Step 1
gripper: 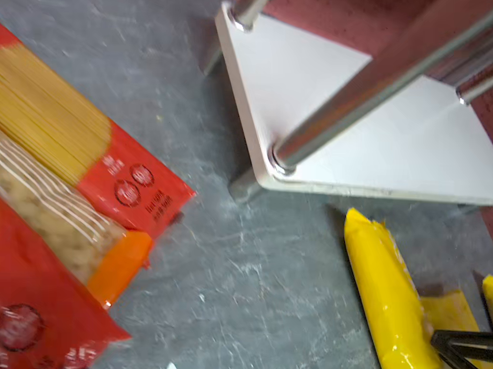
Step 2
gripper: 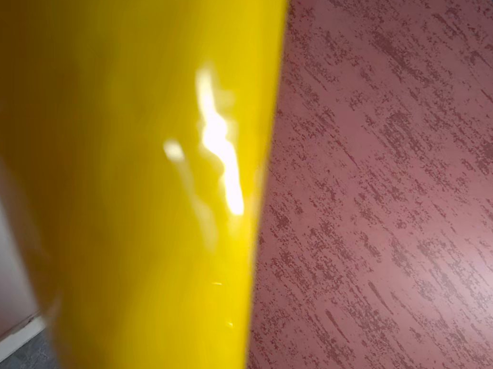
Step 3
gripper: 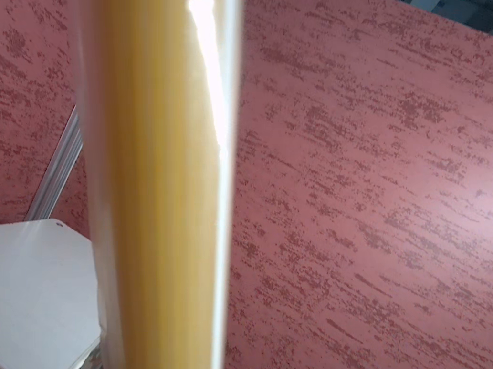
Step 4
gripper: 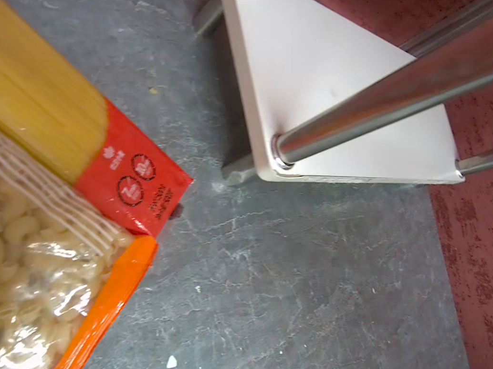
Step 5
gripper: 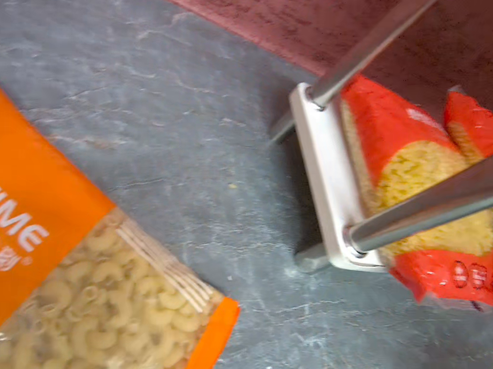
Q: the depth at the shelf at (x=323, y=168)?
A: The camera is 34.1 cm from the shelf at (x=323, y=168).
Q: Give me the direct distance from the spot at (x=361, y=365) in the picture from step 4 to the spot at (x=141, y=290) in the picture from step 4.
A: The distance is about 30.2 cm.
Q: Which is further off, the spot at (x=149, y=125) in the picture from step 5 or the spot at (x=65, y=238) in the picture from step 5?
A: I'd go with the spot at (x=149, y=125) in the picture from step 5.
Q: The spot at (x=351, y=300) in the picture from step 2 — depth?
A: Approximately 62.1 cm.
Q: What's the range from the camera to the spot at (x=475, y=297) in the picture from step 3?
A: Somewhere near 58.3 cm.
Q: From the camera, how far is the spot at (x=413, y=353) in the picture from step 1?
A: About 34.6 cm.
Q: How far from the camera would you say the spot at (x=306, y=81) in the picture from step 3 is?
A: Estimated at 62.7 cm.
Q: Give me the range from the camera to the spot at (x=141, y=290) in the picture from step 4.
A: It's roughly 23.0 cm from the lens.
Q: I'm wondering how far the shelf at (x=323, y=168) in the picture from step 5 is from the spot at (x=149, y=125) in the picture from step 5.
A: It comes to 17.8 cm.
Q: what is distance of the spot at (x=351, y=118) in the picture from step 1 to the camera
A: Its depth is about 24.5 cm.
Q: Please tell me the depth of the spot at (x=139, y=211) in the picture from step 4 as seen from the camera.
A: 21.9 cm, roughly.
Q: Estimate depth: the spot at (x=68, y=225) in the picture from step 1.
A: The spot at (x=68, y=225) in the picture from step 1 sits about 17.9 cm away.
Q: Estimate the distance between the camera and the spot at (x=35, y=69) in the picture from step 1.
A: It's 23.9 cm away.
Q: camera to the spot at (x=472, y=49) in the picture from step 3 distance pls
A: Somewhere near 61.8 cm.
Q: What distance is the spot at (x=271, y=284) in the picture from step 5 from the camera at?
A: 32.2 cm from the camera.
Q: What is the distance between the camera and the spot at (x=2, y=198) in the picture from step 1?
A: Roughly 15.9 cm.
